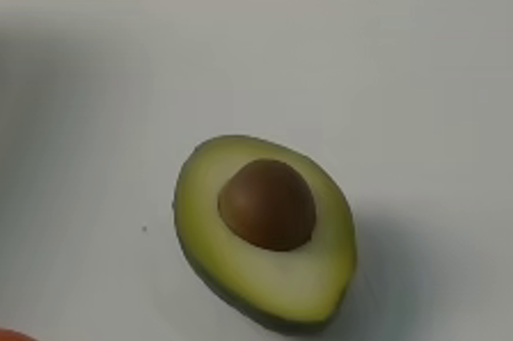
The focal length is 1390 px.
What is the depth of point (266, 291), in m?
0.45
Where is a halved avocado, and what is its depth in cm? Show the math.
Position in the image: (264, 230)
Edge pixels: (182, 172), (347, 282)
Span in pixels = √((347 - 182)² + (282 - 172)²) = 198 px
Actual span ≈ 6.6 cm
Distance from the camera = focal length × actual span / span in pixels = 1390 × 6.6 / 198 = 46.3 cm
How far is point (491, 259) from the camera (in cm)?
49.2
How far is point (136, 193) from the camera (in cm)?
52.1
